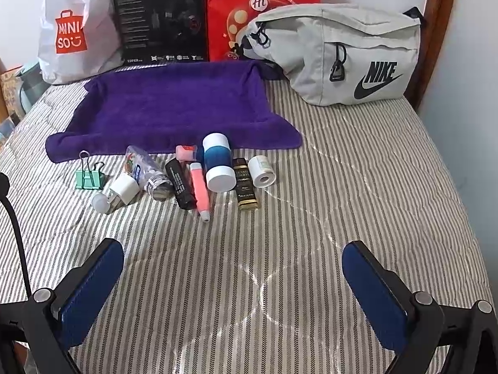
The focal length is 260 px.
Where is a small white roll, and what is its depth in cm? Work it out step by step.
Location: (262, 171)
Opposite edges: (257, 155), (266, 187)
Apparent size = √((266 - 257)² + (187 - 155)²) = 33 px
Actual size ≈ 4.2 cm
Depth = focal length × actual size / apparent size = 260 × 4.2 / 33 = 33.1 cm
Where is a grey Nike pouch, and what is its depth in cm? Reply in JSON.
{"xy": [337, 50], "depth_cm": 36.5}
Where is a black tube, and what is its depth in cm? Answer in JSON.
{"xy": [181, 190], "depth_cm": 30.7}
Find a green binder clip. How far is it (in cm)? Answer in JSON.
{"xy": [89, 178], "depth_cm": 31.9}
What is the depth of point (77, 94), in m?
0.498
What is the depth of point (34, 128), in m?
0.423
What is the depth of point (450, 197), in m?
0.309
